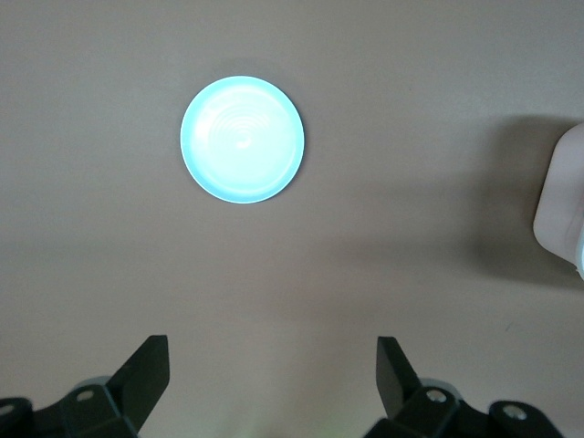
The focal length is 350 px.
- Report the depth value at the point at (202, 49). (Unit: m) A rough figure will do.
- about 0.52 meters
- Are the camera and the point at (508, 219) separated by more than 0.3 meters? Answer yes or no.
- yes
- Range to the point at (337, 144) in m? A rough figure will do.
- about 0.54 meters
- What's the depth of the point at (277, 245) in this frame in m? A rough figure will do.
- about 0.58 meters
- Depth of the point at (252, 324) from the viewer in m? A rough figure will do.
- about 0.61 meters
